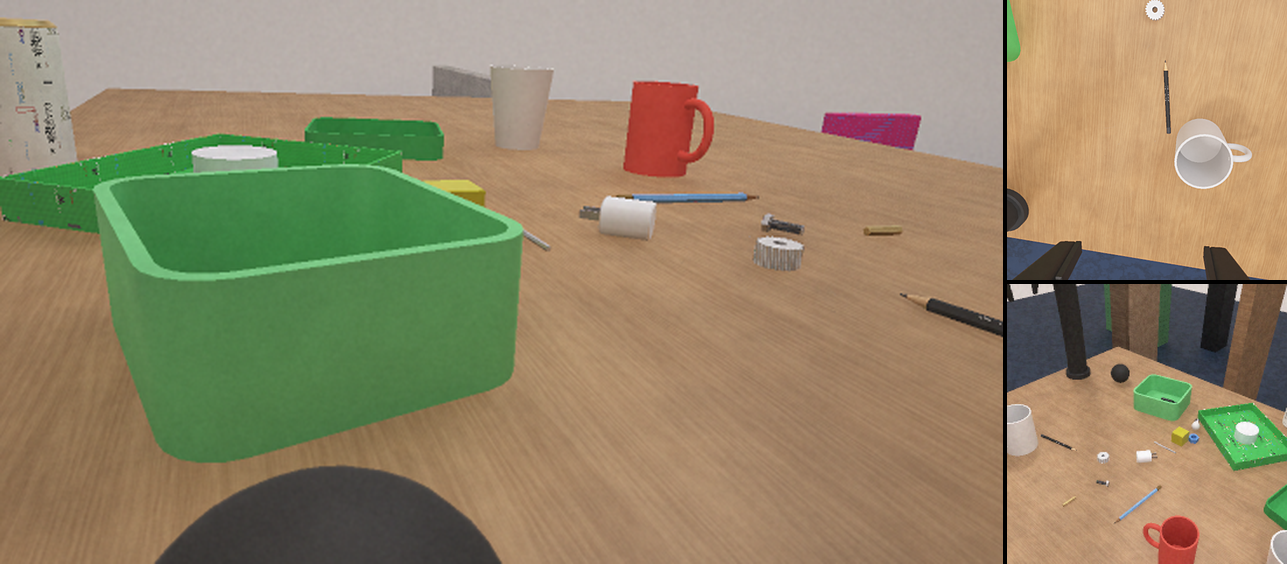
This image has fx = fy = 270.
- Okay, the mug near <1205, 155> versus the gear near <1151, 8>: which one's closer to the camera?
- the gear
- How far is the pencil near <1167, 98> from where the picture was taken (cm)?
- 47.2 cm
- Does point <1085, 235> or point <1242, 120> sit farther from the camera?
- point <1085, 235>
- For this image, determine the depth of point <1097, 162>. In cm, please.
- 53.1 cm
- Which is farther out, point <1149, 256> or point <1164, 141>?
- point <1149, 256>
- How far is the pencil near <1167, 98> located from the gear near <1151, 8> (cm)?
- 14.4 cm
- Tell me the distance from the camera to point <1164, 110>. In cm, please.
- 48.6 cm
